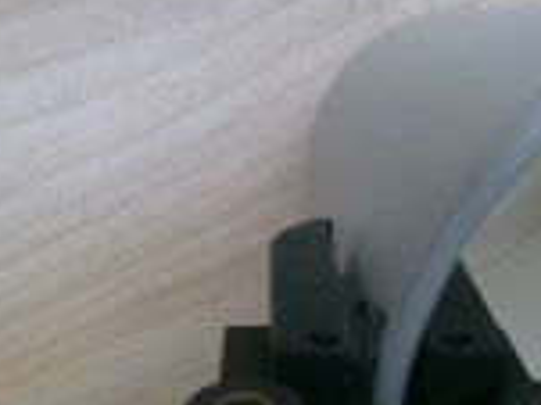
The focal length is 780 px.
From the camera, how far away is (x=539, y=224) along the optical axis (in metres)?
0.191

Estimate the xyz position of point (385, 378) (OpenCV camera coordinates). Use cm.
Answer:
(1.2, 1.8, 7.9)

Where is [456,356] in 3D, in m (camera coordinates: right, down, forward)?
(0.019, 0.016, 0.077)

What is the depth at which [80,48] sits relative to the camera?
0.199m

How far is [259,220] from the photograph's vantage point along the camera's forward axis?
0.660 feet

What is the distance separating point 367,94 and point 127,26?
71mm

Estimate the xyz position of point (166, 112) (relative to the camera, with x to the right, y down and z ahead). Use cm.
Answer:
(-2.6, -2.3, 20.0)

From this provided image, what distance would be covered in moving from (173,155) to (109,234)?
0.087 feet

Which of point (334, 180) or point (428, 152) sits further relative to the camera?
point (334, 180)

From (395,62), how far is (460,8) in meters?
0.044

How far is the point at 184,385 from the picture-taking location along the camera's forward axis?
203mm

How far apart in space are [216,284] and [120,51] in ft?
0.211

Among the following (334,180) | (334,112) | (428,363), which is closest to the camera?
(428,363)

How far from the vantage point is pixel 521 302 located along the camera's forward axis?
7.26 inches

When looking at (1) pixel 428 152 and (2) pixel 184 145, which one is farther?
(2) pixel 184 145

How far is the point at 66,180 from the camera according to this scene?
0.200m

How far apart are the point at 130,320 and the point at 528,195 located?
0.347 feet

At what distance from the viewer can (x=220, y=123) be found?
0.200 m

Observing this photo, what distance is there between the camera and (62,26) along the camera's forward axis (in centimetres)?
19.9

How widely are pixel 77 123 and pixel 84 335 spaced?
0.055m

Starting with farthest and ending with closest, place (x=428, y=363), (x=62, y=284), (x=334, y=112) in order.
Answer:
(x=62, y=284) > (x=334, y=112) > (x=428, y=363)

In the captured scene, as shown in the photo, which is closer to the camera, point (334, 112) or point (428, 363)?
point (428, 363)

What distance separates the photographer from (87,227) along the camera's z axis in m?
0.201
